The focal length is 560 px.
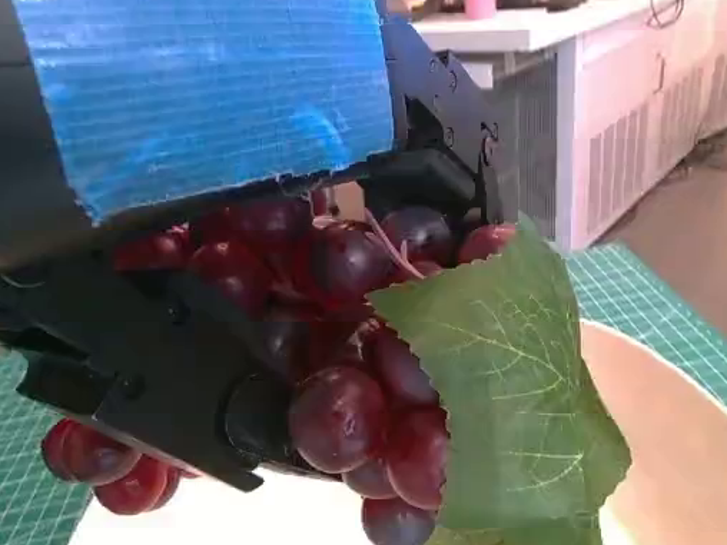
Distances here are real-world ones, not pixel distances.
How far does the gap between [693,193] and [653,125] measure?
1.261 ft

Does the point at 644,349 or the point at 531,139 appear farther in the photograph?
the point at 531,139

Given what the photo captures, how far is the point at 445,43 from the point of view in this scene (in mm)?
1482

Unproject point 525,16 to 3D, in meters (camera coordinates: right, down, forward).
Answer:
(0.432, -0.680, 1.466)

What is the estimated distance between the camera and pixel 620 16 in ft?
5.40

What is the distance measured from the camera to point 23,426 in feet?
1.12

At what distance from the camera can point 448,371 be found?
79mm

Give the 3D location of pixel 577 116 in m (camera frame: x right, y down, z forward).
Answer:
(0.648, -0.472, 1.662)

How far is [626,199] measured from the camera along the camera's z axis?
2.12 m

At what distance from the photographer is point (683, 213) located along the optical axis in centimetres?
213.5

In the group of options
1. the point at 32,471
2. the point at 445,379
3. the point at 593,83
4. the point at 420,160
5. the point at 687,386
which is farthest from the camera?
the point at 593,83

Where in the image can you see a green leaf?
[517,406]

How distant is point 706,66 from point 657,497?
284.0cm

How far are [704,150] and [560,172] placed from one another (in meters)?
1.47

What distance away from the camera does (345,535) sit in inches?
9.38

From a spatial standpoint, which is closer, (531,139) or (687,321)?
(687,321)

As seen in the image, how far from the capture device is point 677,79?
2212 mm

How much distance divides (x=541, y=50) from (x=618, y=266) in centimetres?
132.2
